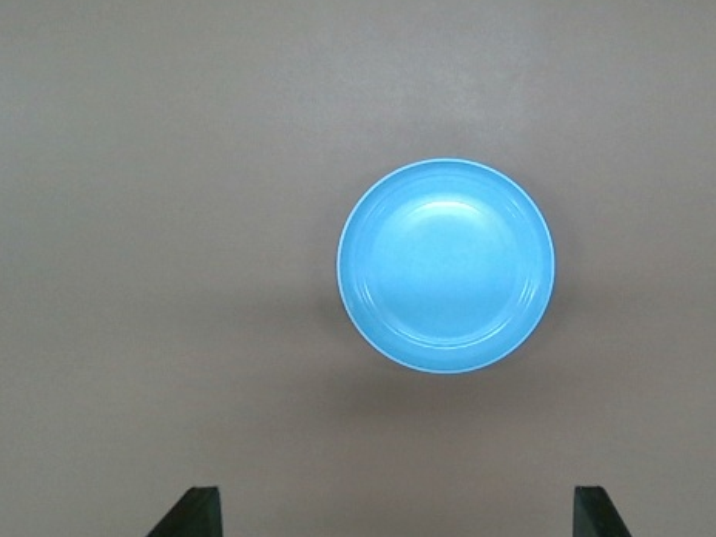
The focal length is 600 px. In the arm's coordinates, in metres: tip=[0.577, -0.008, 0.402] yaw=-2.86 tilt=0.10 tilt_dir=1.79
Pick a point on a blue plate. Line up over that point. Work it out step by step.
Blue plate: pixel (448, 255)
Going straight down, the gripper lands at: (428, 261)
Error right in the image: about 0.019 m
Error up in the image: about 0.006 m
Image right, in the arm's axes = (cos(yaw), sin(yaw)) = (cos(-2.86), sin(-2.86)) = (-0.961, -0.278)
Image up, in the arm's axes = (-sin(yaw), cos(yaw)) = (0.278, -0.961)
Move = error right * image right + error up * image up = 0.019 * (-0.961, -0.278) + 0.006 * (0.278, -0.961) = (-0.017, -0.011) m
Target = tip + move = (0.577, -0.008) + (-0.017, -0.011) = (0.560, -0.019) m
Length of the move = sqrt((-0.017)^2 + (-0.011)^2) = 0.02025 m
Lined up to begin with (within 0.02 m)? 0.02025 >= 0.02, so no
